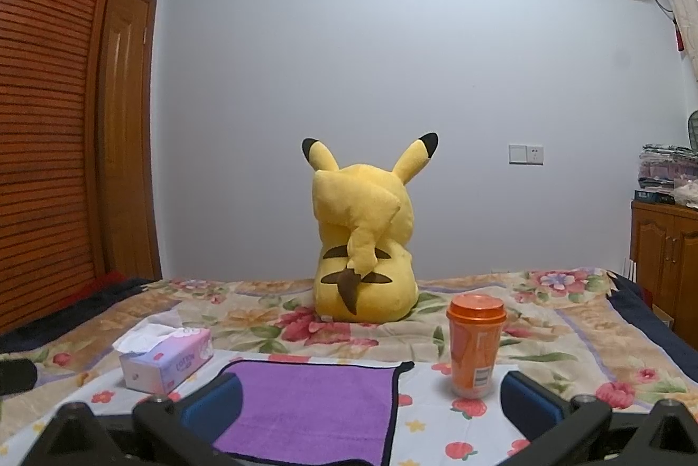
Q1. Can you tell how far the tissue box is from the camera?
A1. 50.4cm

Q2. What width must the gripper clear to close on the orange cup?
A2. 6.5cm

